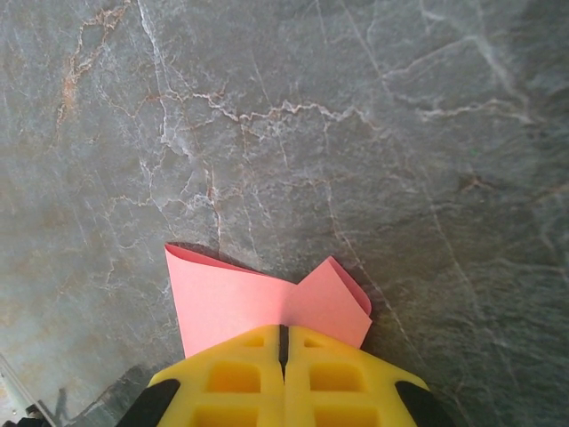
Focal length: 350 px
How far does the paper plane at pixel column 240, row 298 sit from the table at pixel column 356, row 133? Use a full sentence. The vector from the table at pixel column 356, row 133 to the paper plane at pixel column 240, row 298 has a length of 59 millimeters.
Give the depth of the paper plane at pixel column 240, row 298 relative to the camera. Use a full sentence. The distance between the lens and the paper plane at pixel column 240, row 298 is 100 millimeters.
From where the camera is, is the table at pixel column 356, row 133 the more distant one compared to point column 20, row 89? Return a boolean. False
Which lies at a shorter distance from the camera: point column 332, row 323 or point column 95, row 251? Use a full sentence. Looking at point column 332, row 323 and point column 95, row 251, the camera sits closer to point column 332, row 323.
